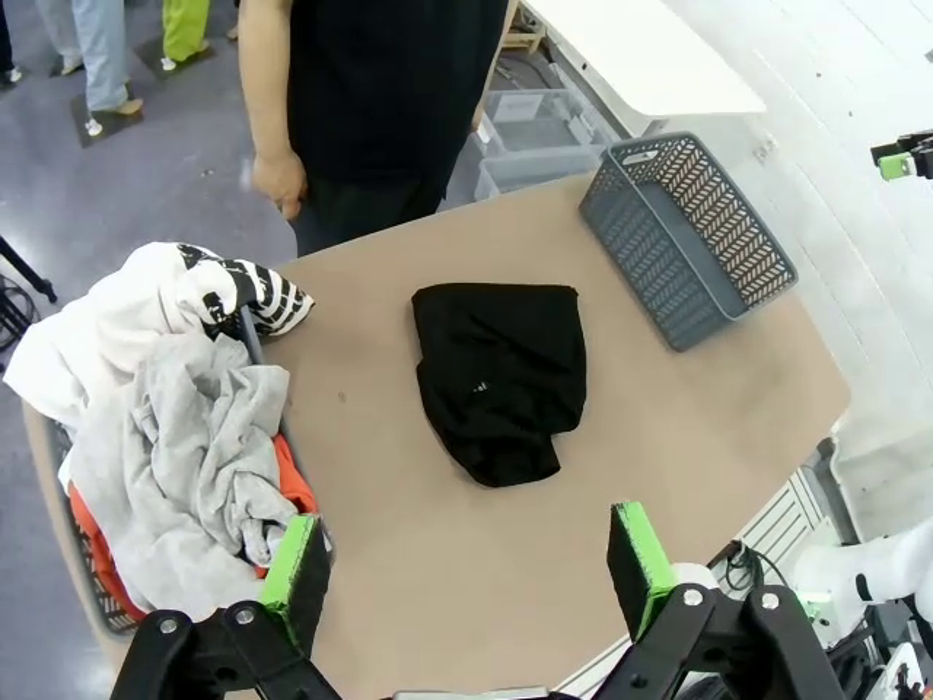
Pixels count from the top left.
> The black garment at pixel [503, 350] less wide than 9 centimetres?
No
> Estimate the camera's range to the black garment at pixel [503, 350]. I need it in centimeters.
61.0 centimetres
